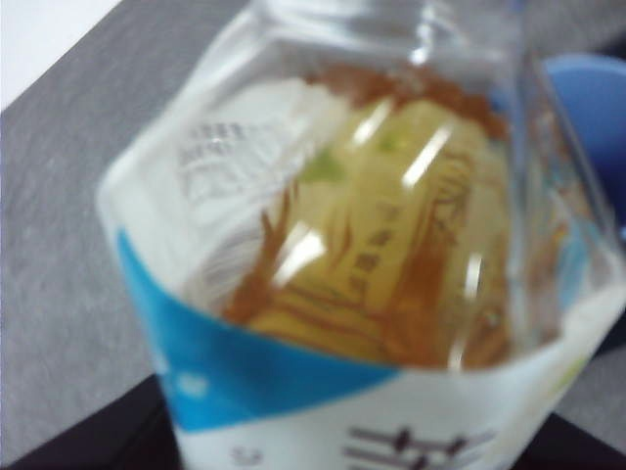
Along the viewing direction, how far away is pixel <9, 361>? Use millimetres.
About 496 millimetres from the camera.

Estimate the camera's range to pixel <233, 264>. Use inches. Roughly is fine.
Somewhere near 8 inches.

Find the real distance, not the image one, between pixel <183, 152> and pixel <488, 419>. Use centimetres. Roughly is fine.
Roughly 22 centimetres.

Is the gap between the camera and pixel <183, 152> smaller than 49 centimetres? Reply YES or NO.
YES.

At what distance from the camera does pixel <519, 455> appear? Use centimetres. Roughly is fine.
Roughly 7 centimetres.

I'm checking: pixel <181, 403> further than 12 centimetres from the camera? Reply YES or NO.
NO.

